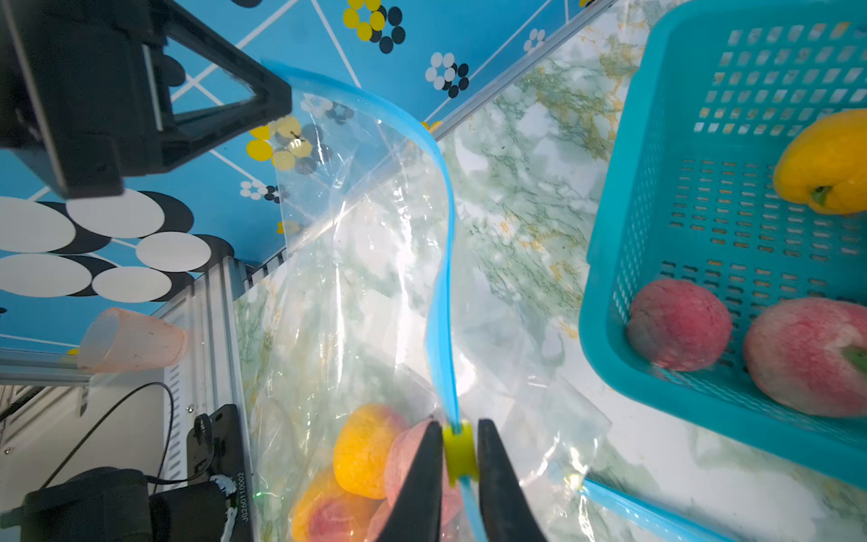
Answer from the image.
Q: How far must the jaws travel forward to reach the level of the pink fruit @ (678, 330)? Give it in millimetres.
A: 95
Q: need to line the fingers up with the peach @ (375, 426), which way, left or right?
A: left
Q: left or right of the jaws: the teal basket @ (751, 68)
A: right
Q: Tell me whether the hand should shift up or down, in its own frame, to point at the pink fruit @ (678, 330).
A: down
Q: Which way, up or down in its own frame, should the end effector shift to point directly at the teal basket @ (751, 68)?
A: up
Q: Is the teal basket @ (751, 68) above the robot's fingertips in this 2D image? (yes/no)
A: yes
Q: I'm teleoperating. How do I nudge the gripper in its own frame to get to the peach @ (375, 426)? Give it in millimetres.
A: 66 to the left; 144 down; 112 forward
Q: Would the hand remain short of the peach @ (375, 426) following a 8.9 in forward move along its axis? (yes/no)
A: no
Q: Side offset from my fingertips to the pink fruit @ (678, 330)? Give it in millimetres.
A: 145 to the right
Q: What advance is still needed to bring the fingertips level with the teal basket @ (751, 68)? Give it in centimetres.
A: 21.0
